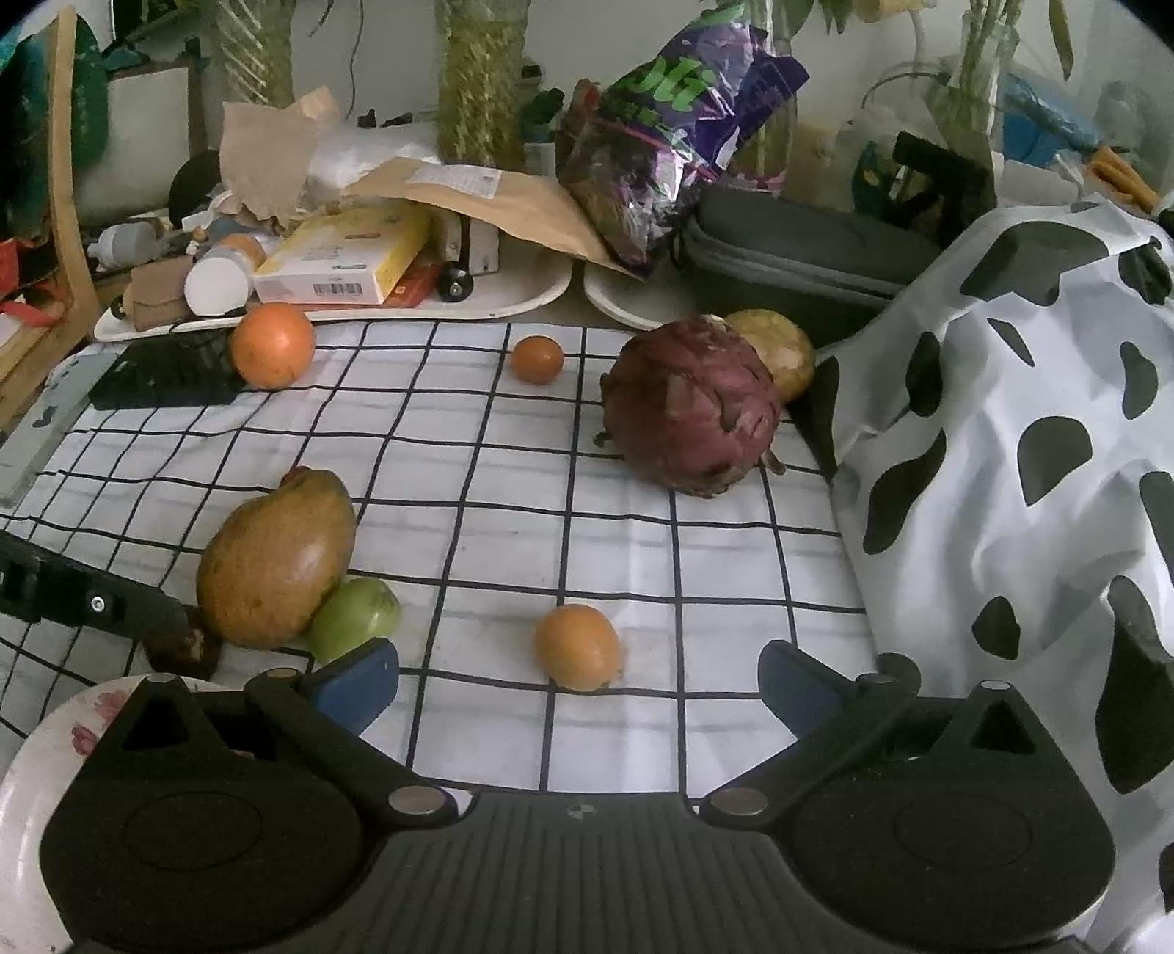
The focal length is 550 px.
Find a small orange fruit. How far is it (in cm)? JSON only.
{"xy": [578, 646], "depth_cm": 17.4}
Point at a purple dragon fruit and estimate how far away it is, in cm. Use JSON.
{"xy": [690, 412], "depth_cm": 20.3}
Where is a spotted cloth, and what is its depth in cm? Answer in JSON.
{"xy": [1028, 478], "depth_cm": 17.7}
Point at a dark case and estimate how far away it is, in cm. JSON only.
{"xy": [808, 243], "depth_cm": 27.7}
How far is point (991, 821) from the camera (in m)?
0.042
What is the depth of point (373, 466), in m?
0.248
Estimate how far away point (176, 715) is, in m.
0.063
